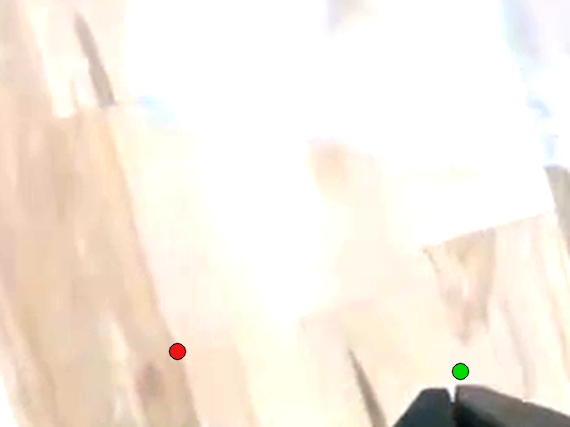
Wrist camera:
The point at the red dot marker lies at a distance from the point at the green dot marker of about 8.4 cm.
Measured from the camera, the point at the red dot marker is 22.1 cm away.
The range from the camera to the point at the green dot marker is 21.1 cm.
